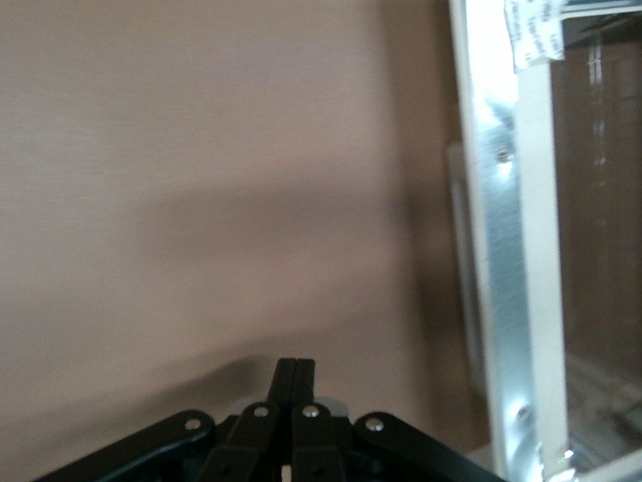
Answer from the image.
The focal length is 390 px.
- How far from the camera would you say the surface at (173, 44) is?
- ~15.2 cm
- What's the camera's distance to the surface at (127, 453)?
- ~8.9 cm
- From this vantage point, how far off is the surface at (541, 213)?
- ~17.1 cm
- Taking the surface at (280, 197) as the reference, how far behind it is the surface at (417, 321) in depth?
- ~3.0 cm
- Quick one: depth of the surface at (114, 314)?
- ~15.7 cm
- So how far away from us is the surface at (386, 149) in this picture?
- ~18.5 cm
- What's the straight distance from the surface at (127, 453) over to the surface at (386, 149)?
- ~15.4 cm
